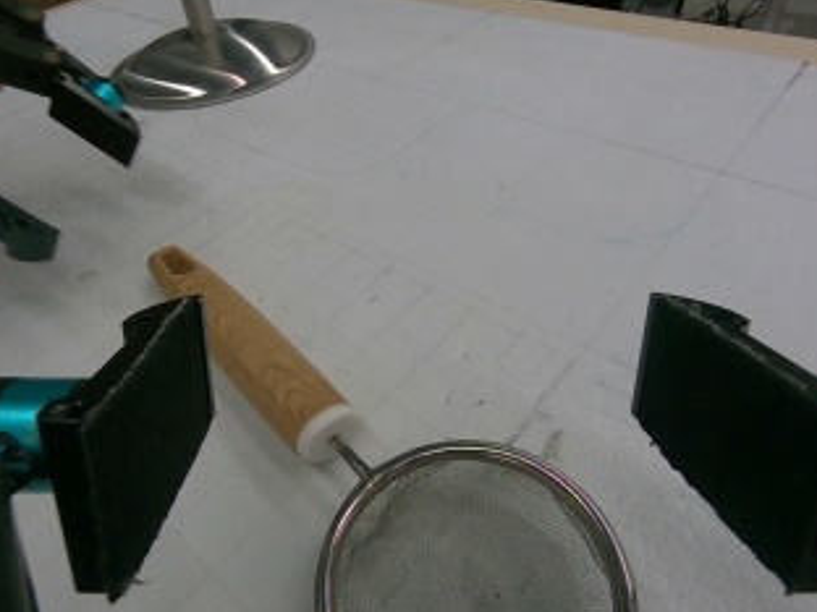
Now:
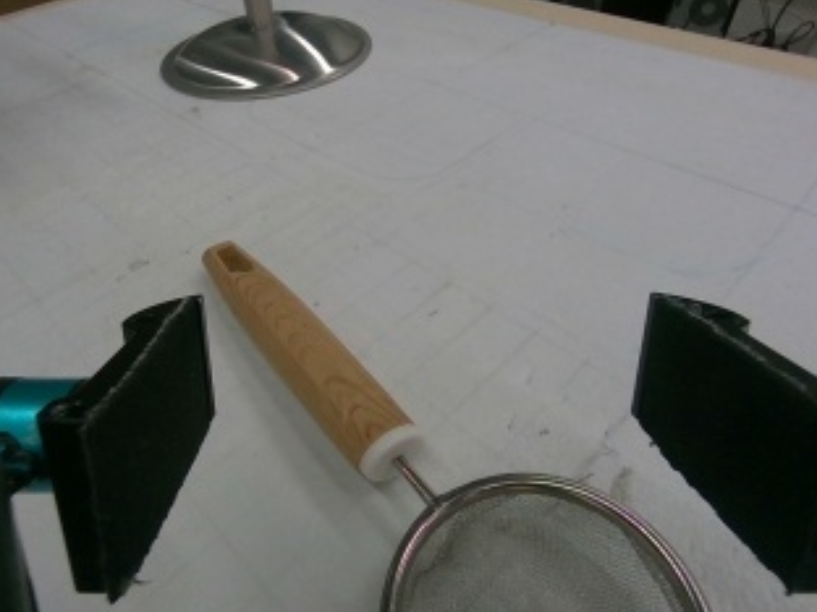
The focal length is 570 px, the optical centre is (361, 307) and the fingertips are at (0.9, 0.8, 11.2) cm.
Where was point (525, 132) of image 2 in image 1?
[464, 119]
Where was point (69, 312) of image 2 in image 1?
[19, 326]
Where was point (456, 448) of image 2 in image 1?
[395, 424]
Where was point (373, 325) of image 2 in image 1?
[314, 315]
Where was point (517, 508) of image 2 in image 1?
[449, 475]
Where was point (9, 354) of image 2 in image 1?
out of view
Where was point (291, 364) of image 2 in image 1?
[230, 356]
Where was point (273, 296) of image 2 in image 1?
[214, 294]
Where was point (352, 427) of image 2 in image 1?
[287, 411]
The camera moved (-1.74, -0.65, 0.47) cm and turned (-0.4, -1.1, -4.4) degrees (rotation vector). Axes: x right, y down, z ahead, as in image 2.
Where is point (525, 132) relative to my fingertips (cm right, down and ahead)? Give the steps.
In image 1: (464, 119)
Lens distortion: small
Corrected for the turn = (464, 119) rotated by (0.4, 1.1, 4.4) degrees = (490, 123)
Shift in x = 490 − 525 = -35 px
Pixels from centre = 490 − 361 = 129 px
Depth = (focal length × move right − pixels from centre × move ahead) ÷ shift = (570 × (-1.74) − 129 × 0.47) ÷ (-35) = (-991.8 − 60.63) ÷ (-35) = -1052.43 ÷ (-35) = 30.1 cm
Right of the camera = (x − centre x) × depth ÷ focal length = (525 − 361) × 30.1 ÷ 570 = 8.7 cm
Down from the camera = (y − centre y) × depth ÷ focal length = (132 − 307) × 30.1 ÷ 570 = -9.2 cm
Offset = (right, down, depth) − fingertips = (8.7, -9.2, 30.1) − (0.9, 0.8, 11.2) = (7.8, -10.0, 18.9) cm
Between the fingers? no
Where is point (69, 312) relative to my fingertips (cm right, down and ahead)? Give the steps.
In image 1: (19, 326)
Lens distortion: small
Corrected for the turn = (19, 326) rotated by (0.4, 1.1, 4.4) degrees = (33, 296)
Shift in x = 33 − 69 = -36 px
Pixels from centre = 33 − 361 = -328 px
Depth = (focal length × move right − pixels from centre × move ahead) ÷ shift = (570 × (-1.74) − (-328) × 0.47) ÷ (-36) = (-991.8 − (-154.16)) ÷ (-36) = -837.64 ÷ (-36) = 23.3 cm
Right of the camera = (x − centre x) × depth ÷ focal length = (69 − 361) × 23.3 ÷ 570 = -11.9 cm
Down from the camera = (y − centre y) × depth ÷ focal length = (312 − 307) × 23.3 ÷ 570 = 0.2 cm
Offset = (right, down, depth) − fingertips = (-11.9, 0.2, 23.3) − (0.9, 0.8, 11.2) = (-12.8, -0.6, 12.1) cm
Between the fingers? no
